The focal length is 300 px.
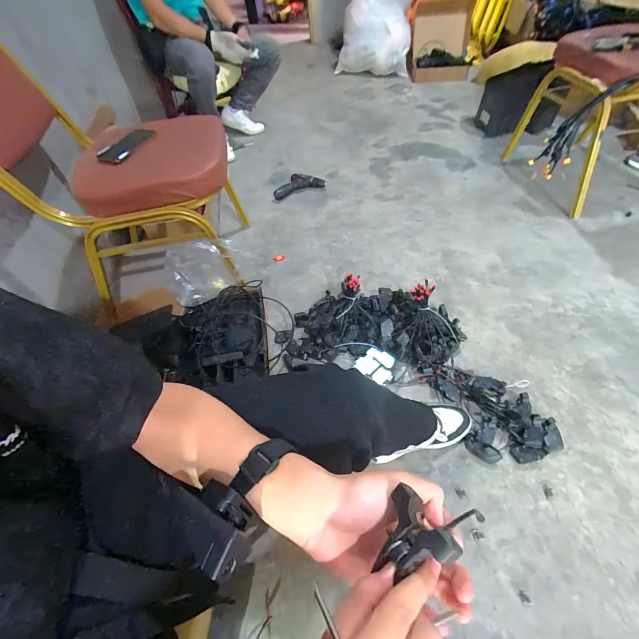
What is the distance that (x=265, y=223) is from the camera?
137.9 cm

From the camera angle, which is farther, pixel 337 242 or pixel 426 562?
pixel 337 242

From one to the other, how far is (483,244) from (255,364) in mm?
987

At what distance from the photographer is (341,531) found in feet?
0.724

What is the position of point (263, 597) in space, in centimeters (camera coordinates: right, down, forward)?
(-11.6, 57.6, 62.8)

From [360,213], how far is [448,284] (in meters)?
0.533

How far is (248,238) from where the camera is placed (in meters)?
1.301

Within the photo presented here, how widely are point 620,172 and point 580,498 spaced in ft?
5.167

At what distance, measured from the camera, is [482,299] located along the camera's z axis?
1.033 m

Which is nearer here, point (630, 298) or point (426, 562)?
point (426, 562)

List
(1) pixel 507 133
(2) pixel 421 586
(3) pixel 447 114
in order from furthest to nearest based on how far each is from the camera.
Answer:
(3) pixel 447 114 → (1) pixel 507 133 → (2) pixel 421 586

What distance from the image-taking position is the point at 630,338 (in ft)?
3.000

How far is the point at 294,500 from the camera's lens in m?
0.231

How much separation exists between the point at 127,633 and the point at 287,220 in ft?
4.299

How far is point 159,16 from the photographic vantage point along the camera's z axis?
3.610 feet

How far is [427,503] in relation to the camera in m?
0.237

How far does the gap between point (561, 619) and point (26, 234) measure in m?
1.563

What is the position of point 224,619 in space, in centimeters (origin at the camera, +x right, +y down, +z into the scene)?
(-19.5, 61.7, 62.3)

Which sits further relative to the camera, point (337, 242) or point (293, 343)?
point (337, 242)

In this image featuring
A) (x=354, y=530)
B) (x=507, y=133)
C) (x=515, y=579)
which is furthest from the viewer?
(x=507, y=133)

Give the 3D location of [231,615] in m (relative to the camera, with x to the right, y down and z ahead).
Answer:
(-0.184, 0.616, 0.631)

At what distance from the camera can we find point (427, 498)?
237mm

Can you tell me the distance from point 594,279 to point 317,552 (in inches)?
50.94
